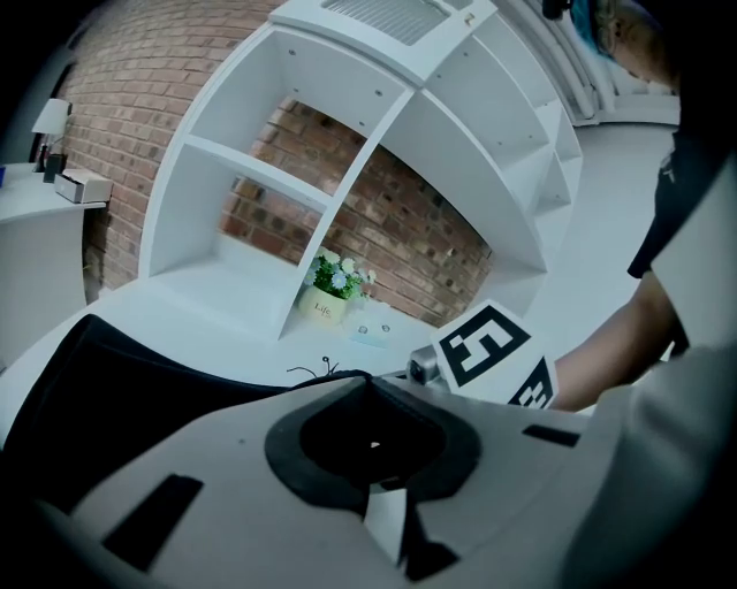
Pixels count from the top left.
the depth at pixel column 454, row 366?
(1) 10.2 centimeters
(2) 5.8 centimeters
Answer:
(1)
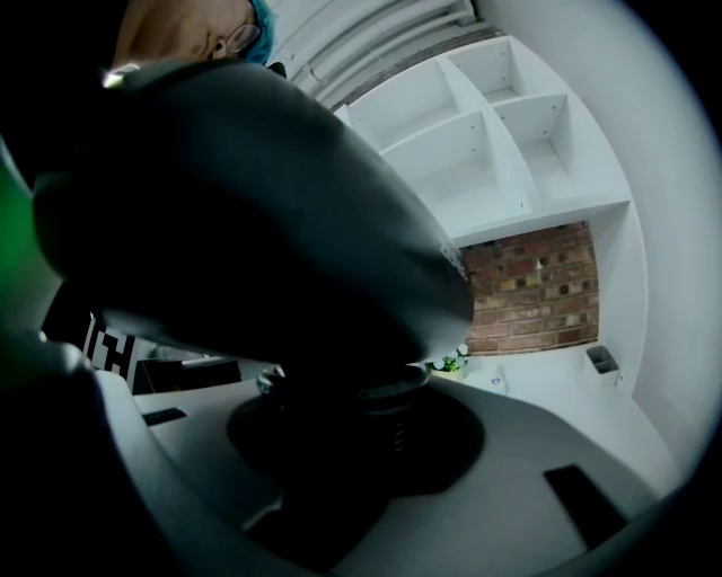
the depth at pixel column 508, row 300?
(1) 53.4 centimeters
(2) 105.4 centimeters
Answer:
(1)
